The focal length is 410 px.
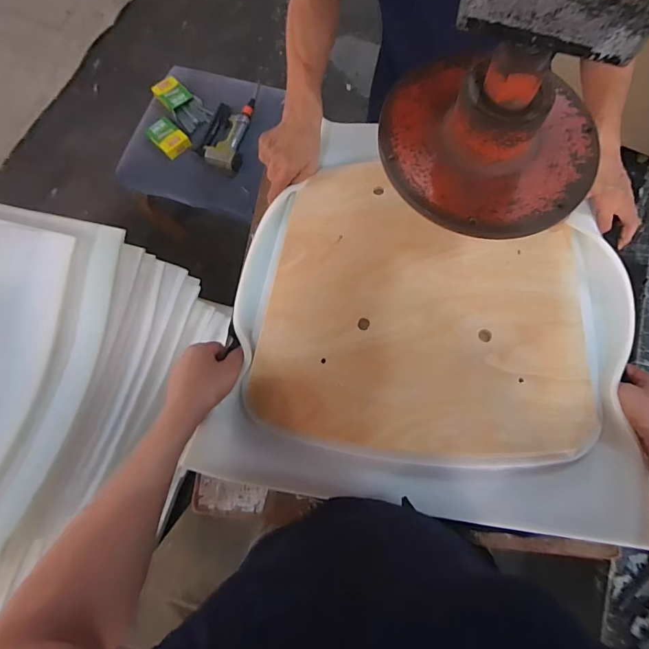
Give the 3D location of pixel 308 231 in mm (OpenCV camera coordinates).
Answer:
(-21, -146, 636)

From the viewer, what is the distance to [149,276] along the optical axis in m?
0.98

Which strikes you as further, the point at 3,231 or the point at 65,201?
the point at 65,201

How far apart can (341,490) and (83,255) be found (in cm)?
66.2

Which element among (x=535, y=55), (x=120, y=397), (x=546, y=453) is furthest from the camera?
(x=120, y=397)

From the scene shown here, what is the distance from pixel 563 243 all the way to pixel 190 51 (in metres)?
2.42

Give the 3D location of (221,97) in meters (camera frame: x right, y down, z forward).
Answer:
(-0.302, -0.690, 1.237)

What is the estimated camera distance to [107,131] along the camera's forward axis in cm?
221.6

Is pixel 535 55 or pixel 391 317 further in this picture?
pixel 391 317

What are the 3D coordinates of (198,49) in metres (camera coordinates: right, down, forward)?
(-0.676, -1.523, 2.248)

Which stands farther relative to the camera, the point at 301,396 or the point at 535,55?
the point at 301,396

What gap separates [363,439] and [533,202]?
1.250 feet

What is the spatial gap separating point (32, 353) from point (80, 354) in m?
0.07

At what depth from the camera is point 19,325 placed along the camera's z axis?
0.82 metres

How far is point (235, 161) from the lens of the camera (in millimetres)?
1165

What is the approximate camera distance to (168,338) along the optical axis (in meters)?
1.15

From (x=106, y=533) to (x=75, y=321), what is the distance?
1.811ft

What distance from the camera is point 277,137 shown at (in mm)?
618

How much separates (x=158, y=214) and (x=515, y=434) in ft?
5.33

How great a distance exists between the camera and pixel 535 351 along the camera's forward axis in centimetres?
54.1

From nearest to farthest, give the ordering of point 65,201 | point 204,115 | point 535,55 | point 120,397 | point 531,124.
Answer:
1. point 535,55
2. point 531,124
3. point 120,397
4. point 204,115
5. point 65,201

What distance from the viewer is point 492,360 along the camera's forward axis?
21.27 inches

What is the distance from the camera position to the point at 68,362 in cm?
85.7
